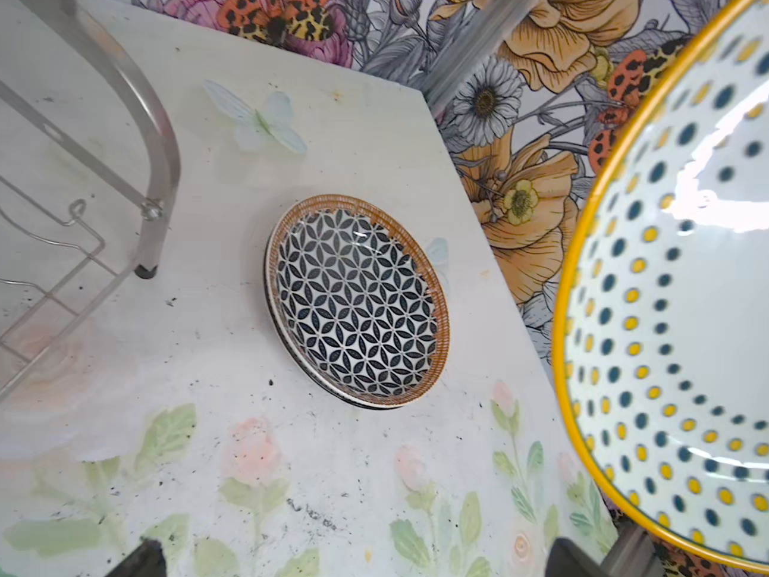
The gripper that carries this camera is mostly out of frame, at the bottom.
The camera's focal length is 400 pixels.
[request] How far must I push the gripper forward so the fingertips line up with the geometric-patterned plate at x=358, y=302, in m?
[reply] Roughly 0.317 meters.
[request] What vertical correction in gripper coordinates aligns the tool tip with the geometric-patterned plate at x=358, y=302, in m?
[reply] Down 0.064 meters.
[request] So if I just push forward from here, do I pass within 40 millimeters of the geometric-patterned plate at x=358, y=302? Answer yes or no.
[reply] No.
